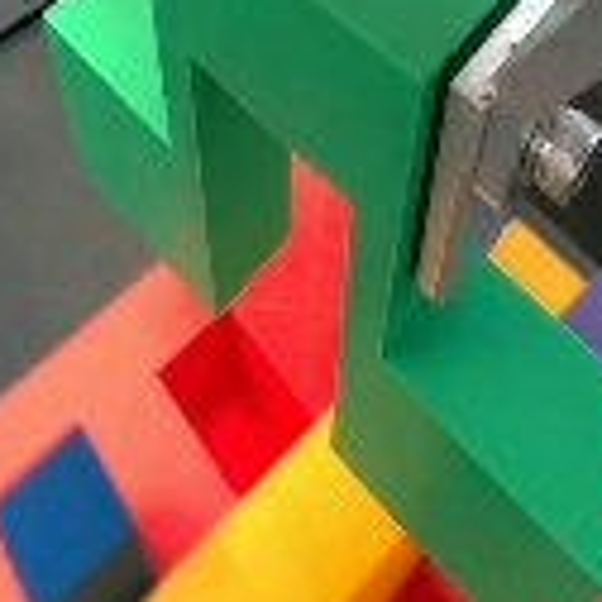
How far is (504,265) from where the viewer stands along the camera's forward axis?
0.257 metres

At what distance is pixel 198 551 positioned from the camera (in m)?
0.215

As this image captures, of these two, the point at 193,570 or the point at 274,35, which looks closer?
the point at 274,35

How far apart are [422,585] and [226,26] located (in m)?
0.166

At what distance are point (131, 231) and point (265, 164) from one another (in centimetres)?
20.5

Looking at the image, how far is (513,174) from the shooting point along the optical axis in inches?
4.39

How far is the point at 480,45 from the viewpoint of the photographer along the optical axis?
11.2cm

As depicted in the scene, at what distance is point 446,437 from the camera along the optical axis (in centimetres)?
14.5

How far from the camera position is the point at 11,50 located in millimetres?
445

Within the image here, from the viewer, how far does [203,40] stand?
0.139 metres

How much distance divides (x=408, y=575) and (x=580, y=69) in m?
0.178

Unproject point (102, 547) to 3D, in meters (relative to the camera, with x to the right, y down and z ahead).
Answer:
(-0.051, 0.047, 0.190)

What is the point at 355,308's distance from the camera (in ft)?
0.478

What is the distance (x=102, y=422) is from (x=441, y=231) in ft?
0.583

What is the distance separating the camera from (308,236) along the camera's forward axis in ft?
0.990

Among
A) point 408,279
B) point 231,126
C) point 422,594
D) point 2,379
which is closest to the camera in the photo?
point 408,279

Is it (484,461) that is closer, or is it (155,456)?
(484,461)

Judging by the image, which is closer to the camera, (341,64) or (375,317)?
(341,64)

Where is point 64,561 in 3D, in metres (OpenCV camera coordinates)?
(-0.060, 0.050, 0.189)

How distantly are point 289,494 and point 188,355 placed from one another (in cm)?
8.0

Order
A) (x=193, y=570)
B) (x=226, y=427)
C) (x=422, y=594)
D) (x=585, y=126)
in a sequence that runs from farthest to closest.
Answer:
(x=226, y=427), (x=422, y=594), (x=193, y=570), (x=585, y=126)

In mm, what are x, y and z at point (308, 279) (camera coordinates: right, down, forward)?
(3, -6, 293)

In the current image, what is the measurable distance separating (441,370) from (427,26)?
5.8 cm
